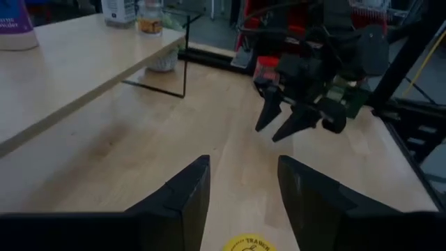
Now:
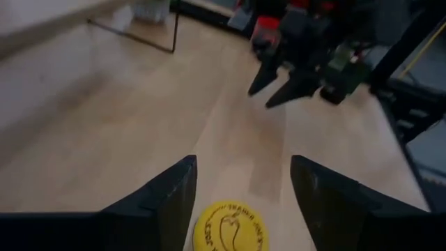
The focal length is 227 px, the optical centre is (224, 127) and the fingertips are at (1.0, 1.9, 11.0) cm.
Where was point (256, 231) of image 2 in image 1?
out of view
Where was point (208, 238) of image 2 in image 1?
out of view
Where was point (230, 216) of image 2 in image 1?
[248, 249]
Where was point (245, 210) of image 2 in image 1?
[261, 243]
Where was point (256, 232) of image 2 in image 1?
out of view
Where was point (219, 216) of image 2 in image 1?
[238, 249]
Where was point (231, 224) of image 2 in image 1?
out of view
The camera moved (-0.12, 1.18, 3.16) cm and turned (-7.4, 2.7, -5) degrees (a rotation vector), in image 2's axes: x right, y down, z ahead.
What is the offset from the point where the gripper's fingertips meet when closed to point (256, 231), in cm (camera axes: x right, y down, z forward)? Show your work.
In image 1: out of view, so can't triangulate
Estimated depth ≈ 14.7 cm
Right of the camera = (x - centre x) × depth / focal length = (256 - 224) × 14.7 / 227 = 2.1 cm
Down from the camera = (y - centre y) × depth / focal length = (231 - 127) × 14.7 / 227 = 6.7 cm
From the fingertips = (right, down, depth) - fingertips = (2.1, 6.7, 14.7) - (1.0, 1.9, 11.0) = (1.1, 4.8, 3.7) cm
Between the fingers? no
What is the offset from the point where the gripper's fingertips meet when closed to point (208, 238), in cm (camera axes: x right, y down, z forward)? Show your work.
In image 1: out of view, so can't triangulate
Estimated depth ≈ 13.8 cm
Right of the camera = (x - centre x) × depth / focal length = (208 - 224) × 13.8 / 227 = -1.0 cm
Down from the camera = (y - centre y) × depth / focal length = (238 - 127) × 13.8 / 227 = 6.7 cm
From the fingertips = (right, down, depth) - fingertips = (-1.0, 6.7, 13.8) - (1.0, 1.9, 11.0) = (-2.0, 4.8, 2.8) cm
Between the fingers? no
